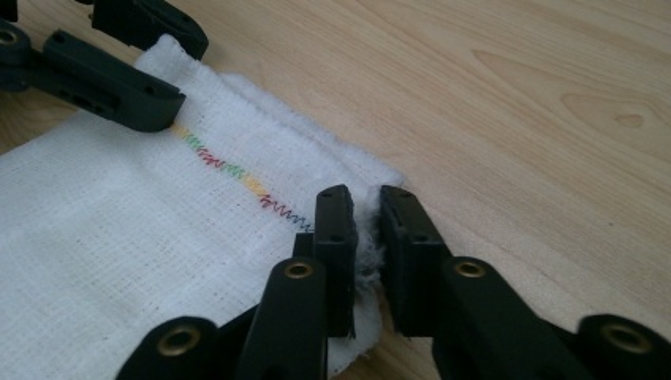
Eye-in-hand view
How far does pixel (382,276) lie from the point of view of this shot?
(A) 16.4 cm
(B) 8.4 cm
(B)
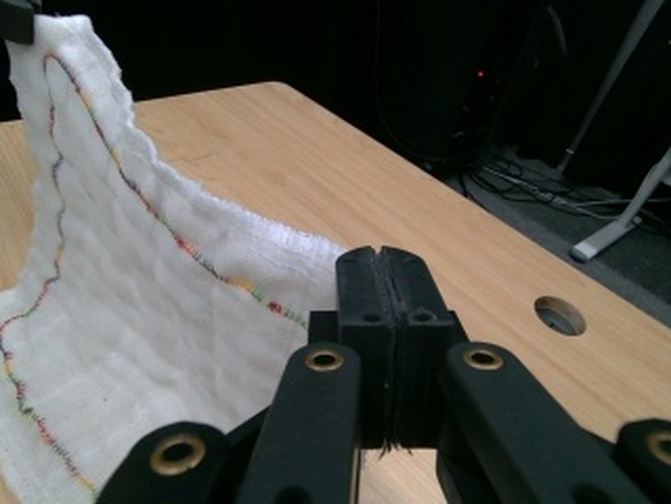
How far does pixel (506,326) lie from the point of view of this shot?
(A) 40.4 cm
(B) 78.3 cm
(A)
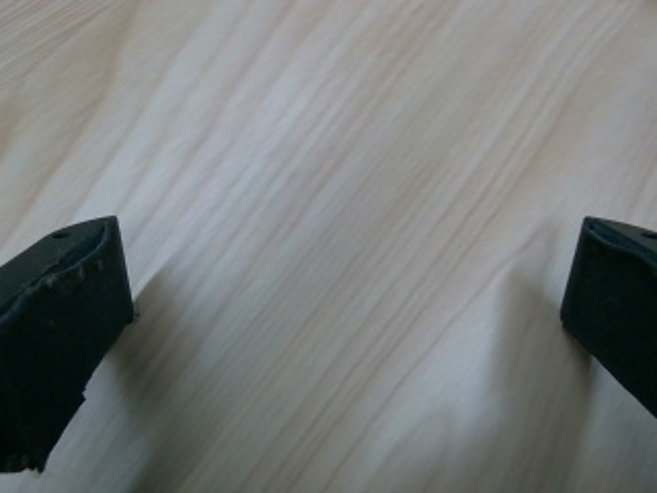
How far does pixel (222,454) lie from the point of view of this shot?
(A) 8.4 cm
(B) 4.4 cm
(A)
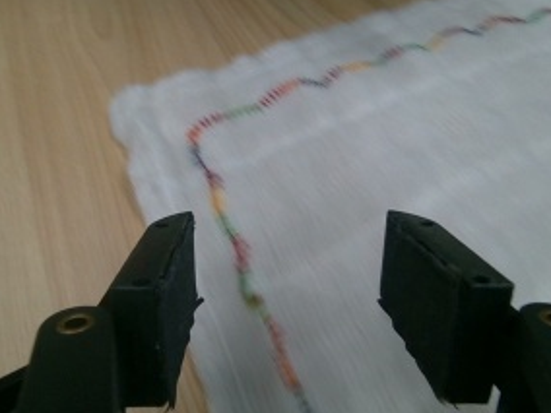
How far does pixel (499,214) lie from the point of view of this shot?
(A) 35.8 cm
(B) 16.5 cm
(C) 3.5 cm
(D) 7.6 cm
(B)
